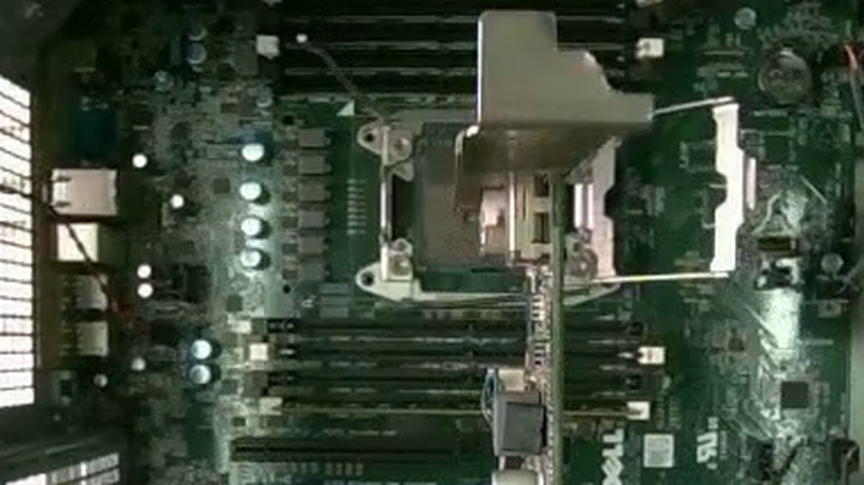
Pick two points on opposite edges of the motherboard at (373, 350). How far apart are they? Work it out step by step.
True span: about 30.2 cm
Edge pixels: (70, 353), (846, 347)
Span in pixels = sqrt((846 - 70)^2 + (353 - 347)^2) = 776 px
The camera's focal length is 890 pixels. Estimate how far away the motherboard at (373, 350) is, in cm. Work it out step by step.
Depth = focal length * true span / span in pixels = 890 * 30.2 / 776 = 34.6 cm
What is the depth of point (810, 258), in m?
0.346
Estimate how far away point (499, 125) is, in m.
0.118
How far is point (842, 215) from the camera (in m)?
0.346
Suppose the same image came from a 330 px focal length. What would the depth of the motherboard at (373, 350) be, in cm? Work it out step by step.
Depth = focal length * true span / span in pixels = 330 * 30.2 / 776 = 12.8 cm
